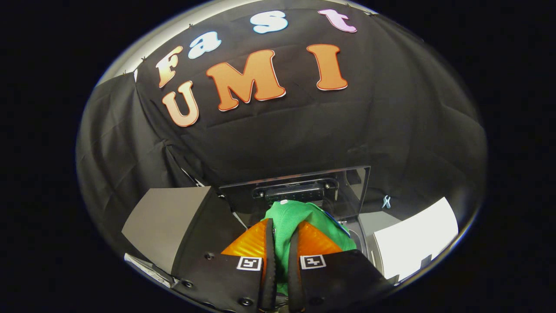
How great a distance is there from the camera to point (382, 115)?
0.61 metres

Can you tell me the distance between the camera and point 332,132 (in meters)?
0.71

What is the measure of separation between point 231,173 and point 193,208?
681 millimetres

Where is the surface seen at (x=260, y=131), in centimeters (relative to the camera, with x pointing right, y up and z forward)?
(-11.2, 16.8, 72.8)

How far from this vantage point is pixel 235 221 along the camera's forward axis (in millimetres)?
397

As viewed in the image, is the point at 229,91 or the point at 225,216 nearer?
the point at 225,216

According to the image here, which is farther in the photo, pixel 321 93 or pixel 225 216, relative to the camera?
pixel 321 93

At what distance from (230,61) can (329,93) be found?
1.805ft

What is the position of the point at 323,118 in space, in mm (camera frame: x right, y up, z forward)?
(216, 237, 672)

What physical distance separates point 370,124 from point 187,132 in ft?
3.69

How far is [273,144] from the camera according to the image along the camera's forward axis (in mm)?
767

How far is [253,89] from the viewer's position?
59.5cm

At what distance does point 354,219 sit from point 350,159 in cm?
49.9

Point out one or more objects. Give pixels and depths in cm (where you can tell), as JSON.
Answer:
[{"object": "small pale clip", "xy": [386, 201], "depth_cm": 94.4}, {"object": "grey slanted panel", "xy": [167, 217]}, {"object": "bright white sheet", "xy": [417, 239]}, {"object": "green cloth garment", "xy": [290, 217], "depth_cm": 12.1}]

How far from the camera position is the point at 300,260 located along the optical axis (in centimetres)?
6.1

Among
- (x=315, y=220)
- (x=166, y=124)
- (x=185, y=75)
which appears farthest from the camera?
(x=166, y=124)

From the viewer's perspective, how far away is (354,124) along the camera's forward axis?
67.2 centimetres

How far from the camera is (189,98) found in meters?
0.61
